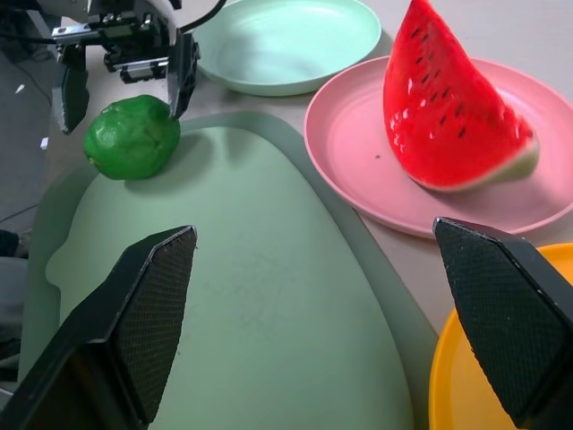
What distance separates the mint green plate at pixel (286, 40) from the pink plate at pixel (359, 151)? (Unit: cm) ~18.9 centimeters
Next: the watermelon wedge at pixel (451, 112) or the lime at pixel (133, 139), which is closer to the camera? The watermelon wedge, it seems.
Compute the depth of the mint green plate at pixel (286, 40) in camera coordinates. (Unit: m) 0.382 meters or so.
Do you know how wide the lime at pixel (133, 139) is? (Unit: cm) That'd be about 6.8 centimeters.
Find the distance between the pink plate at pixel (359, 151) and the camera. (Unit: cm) That's 26.8 centimeters.
